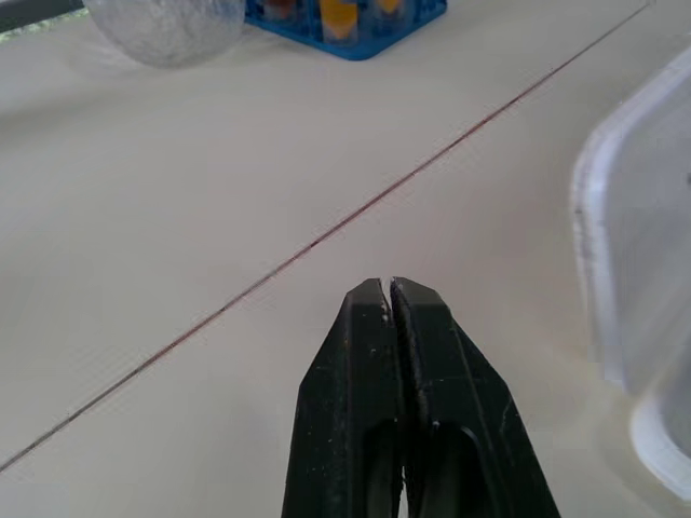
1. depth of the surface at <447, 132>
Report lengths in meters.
0.257 m
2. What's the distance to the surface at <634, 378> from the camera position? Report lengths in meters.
0.152 m
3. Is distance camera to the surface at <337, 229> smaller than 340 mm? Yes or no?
yes
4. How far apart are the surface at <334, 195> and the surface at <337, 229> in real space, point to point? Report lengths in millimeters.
24 mm
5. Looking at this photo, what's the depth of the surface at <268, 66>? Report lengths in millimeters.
322 mm
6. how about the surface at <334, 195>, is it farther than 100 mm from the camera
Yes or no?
yes
